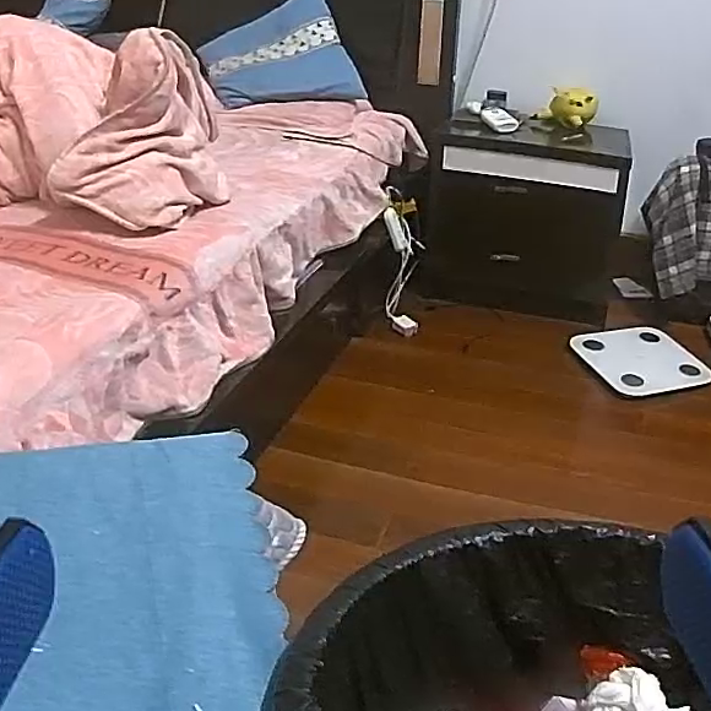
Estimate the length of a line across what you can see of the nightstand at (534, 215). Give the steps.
Physical size ≈ 50.5 cm
Edges: (429, 203), (621, 226)
Size in pixels = √((621 - 429)² + (226 - 203)²) = 193 px
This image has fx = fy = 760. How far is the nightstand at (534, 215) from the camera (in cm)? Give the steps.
Depth = focal length × physical size / size in pixels = 760 × 50.5 / 193 = 198.9 cm
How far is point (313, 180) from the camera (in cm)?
157.3
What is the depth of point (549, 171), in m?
1.83
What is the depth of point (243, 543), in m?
0.51
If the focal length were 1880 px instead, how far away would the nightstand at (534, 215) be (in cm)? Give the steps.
Depth = focal length × physical size / size in pixels = 1880 × 50.5 / 193 = 491.9 cm
